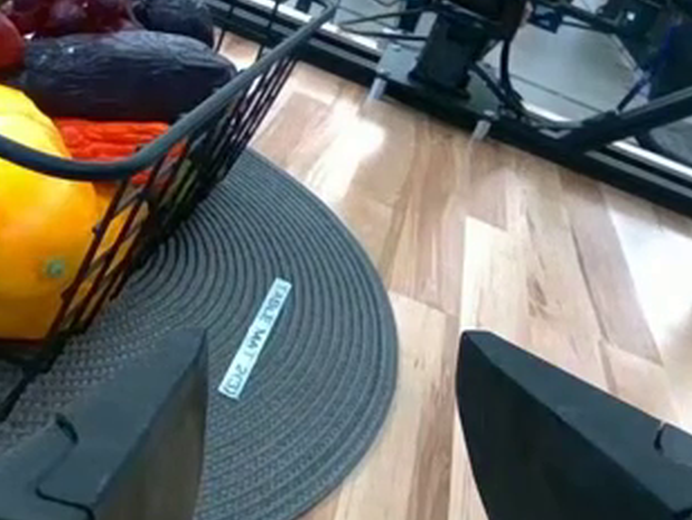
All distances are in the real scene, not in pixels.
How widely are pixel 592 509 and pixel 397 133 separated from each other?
0.580 metres

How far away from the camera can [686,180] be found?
764 mm

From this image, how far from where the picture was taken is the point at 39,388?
0.866ft

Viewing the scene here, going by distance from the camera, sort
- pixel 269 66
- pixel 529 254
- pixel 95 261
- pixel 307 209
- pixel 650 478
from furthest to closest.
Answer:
pixel 529 254 → pixel 307 209 → pixel 269 66 → pixel 95 261 → pixel 650 478

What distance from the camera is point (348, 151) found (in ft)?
1.854

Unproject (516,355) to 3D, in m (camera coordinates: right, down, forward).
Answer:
(0.022, 0.012, 0.098)

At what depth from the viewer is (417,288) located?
0.432 meters

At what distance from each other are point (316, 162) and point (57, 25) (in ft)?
0.809

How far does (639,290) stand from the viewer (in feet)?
1.785

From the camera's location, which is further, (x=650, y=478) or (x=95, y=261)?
(x=95, y=261)

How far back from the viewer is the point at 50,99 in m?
0.284

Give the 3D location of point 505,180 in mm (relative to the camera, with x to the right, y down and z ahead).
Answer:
(134, -69, 634)

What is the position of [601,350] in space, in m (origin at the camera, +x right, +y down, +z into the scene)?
(0.151, 0.054, 0.450)

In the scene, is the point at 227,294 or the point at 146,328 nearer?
the point at 146,328

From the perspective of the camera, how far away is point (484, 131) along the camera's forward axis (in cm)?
70.7

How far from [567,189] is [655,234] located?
8.2 cm

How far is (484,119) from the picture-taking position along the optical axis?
70.6cm

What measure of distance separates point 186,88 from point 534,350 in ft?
0.797

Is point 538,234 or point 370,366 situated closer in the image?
point 370,366

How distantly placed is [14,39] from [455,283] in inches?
11.32

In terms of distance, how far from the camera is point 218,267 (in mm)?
372

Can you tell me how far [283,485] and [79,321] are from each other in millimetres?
102

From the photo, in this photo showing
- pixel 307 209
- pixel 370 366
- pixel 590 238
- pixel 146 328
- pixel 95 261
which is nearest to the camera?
pixel 95 261
